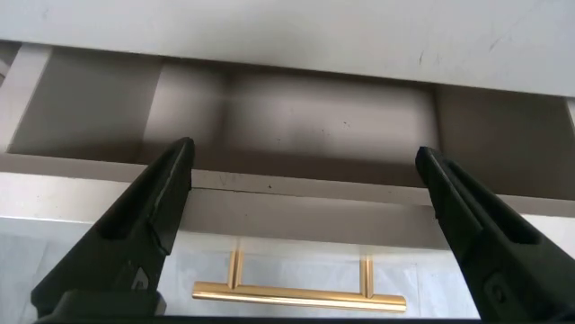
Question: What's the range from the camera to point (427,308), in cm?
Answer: 58 cm.

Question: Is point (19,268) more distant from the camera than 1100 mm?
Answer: No.

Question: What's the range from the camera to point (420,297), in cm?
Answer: 59 cm.

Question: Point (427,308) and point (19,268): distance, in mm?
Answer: 811 mm.

